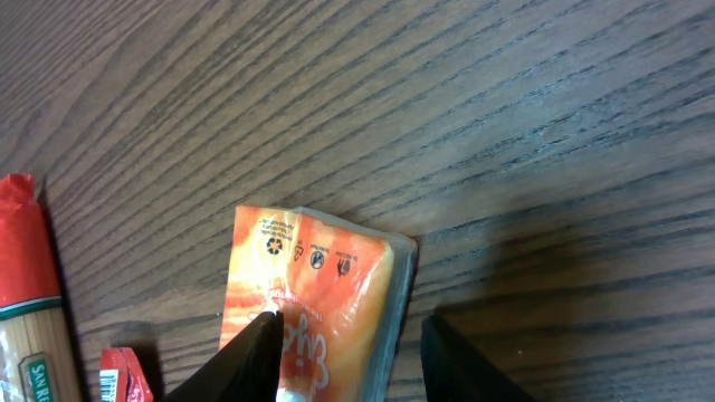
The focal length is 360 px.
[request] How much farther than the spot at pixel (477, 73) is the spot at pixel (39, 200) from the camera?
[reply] ~8.9 centimetres
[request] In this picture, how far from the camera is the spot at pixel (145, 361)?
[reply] ~15.7 centimetres
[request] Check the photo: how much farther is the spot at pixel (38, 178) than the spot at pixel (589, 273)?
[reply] ~10.3 centimetres
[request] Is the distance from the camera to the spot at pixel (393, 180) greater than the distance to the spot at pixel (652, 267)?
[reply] yes
